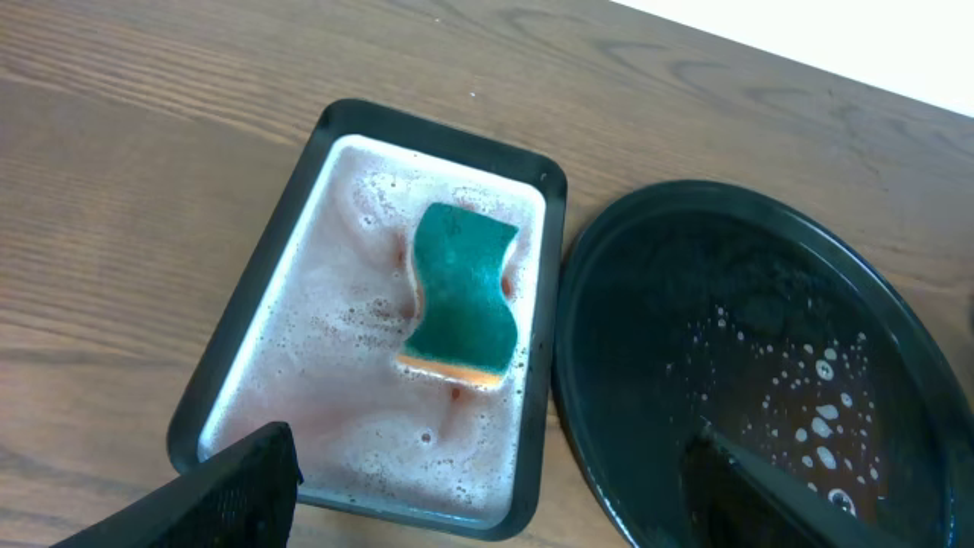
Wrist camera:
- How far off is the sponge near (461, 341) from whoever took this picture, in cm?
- 30.1 cm.
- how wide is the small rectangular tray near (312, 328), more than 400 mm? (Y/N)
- N.
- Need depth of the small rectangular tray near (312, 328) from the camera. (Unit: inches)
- 11.9 in.
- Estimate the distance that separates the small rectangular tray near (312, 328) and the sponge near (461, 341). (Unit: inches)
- 3.6 in.
